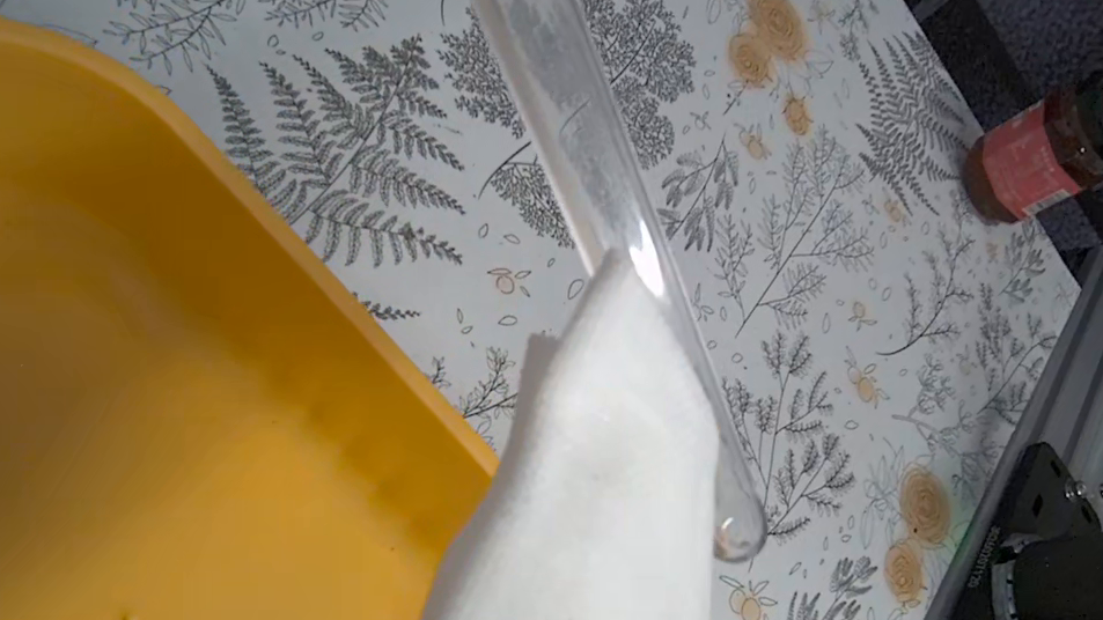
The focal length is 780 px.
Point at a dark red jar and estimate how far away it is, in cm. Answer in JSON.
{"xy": [1045, 155], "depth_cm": 46.3}
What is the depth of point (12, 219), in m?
0.220
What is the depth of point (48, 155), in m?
0.208
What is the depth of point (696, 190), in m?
0.378
